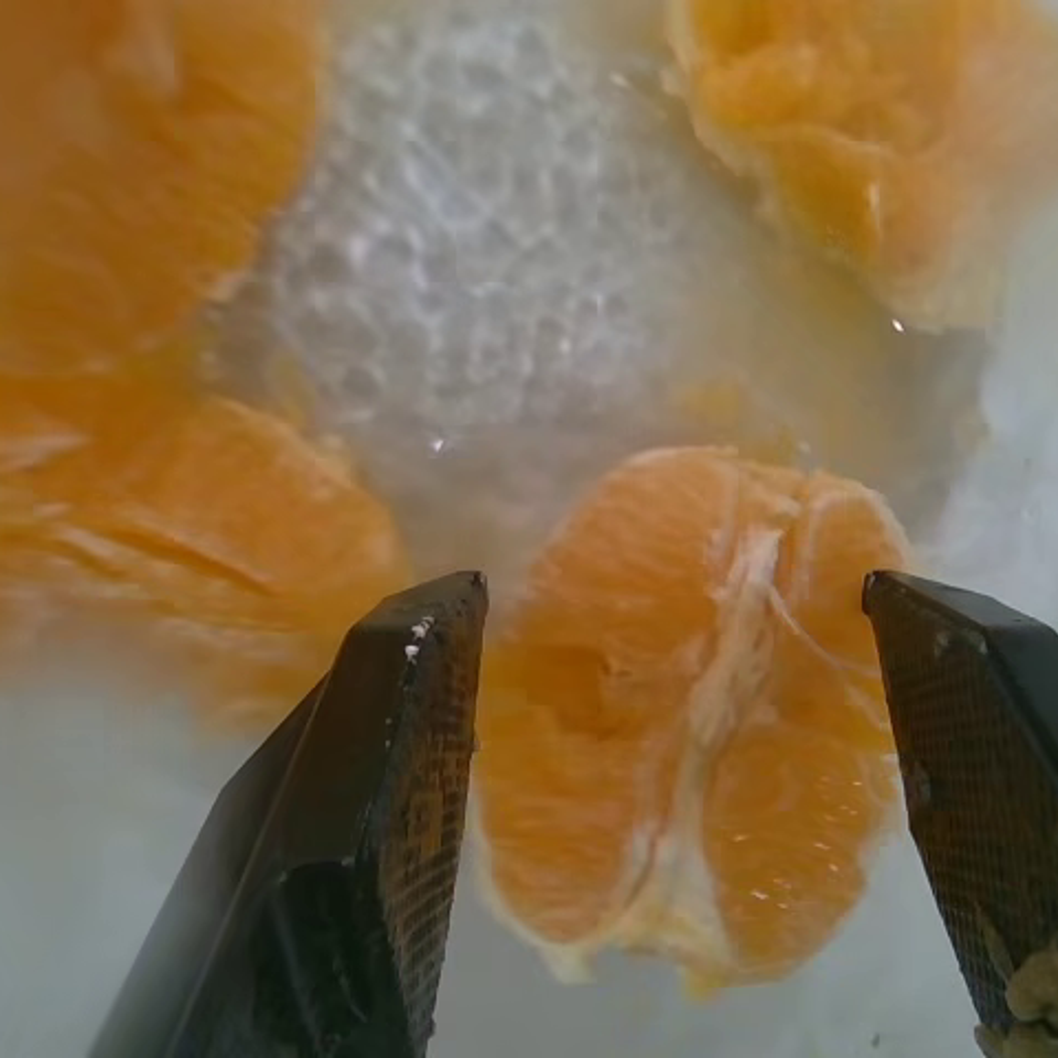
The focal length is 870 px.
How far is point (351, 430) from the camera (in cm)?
10.6
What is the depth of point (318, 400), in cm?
10.4
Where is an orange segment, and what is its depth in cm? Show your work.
Position in the image: (697, 706)
Edge pixels: (669, 955), (712, 445)
Apparent size = √((712 − 669)² + (955 − 445)²) = 512 px
True size ≈ 6.3 cm
Distance from the camera = focal length × true size ÷ apparent size = 870 × 6.3 ÷ 512 = 10.7 cm
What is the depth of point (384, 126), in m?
0.104
